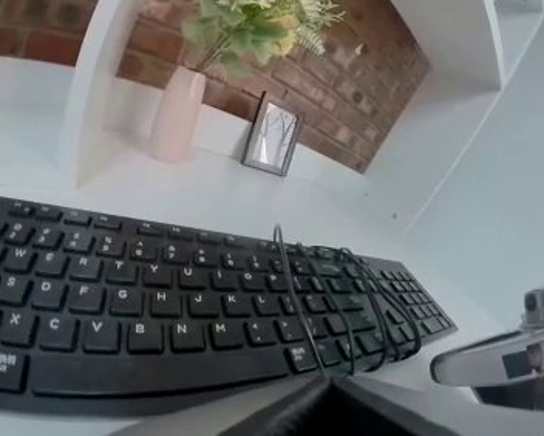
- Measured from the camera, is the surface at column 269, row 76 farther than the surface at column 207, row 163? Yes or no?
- yes
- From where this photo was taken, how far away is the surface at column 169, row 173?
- ~0.306 meters
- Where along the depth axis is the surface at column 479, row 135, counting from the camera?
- ~0.449 meters
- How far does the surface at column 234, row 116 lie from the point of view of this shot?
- ~0.453 meters
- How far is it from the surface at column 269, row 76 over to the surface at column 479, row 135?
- ~0.543 meters
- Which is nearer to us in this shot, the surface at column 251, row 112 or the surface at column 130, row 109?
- the surface at column 130, row 109
